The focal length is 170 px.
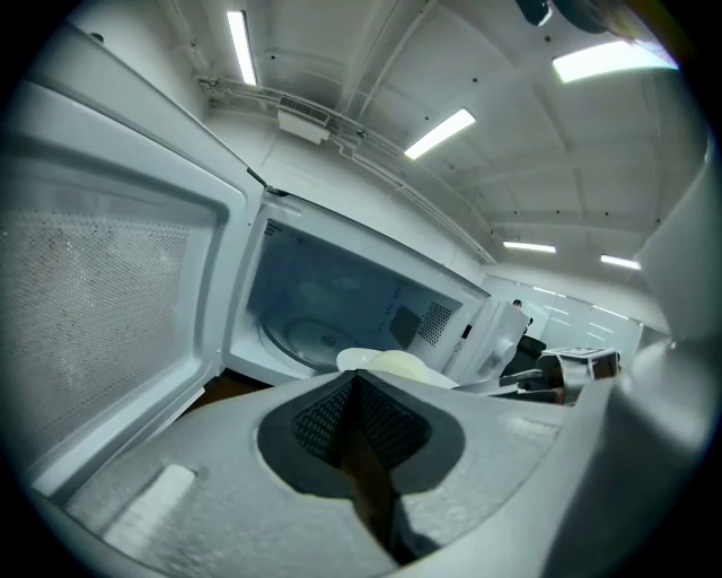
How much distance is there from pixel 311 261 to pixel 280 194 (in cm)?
27.9

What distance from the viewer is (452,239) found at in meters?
3.91

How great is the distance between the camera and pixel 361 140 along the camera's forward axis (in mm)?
2445

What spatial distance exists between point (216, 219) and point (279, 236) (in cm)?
13.4

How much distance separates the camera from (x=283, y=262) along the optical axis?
37.9 centimetres

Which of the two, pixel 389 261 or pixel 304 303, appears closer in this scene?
pixel 389 261

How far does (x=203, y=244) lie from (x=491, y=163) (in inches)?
154.34

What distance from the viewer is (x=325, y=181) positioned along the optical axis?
291.8 cm

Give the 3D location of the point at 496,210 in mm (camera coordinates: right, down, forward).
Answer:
(3299, -1861, 3236)

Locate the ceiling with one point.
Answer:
[372,92]

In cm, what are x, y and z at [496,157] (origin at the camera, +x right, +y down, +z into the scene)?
(235.4, -223.8, 201.2)

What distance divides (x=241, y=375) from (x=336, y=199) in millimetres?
3404

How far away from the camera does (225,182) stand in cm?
9.4

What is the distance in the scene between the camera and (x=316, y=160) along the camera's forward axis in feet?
9.11

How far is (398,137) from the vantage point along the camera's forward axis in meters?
2.33

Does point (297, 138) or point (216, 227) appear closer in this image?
point (216, 227)

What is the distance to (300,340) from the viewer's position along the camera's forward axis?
0.952 ft

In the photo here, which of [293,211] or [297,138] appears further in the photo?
[297,138]
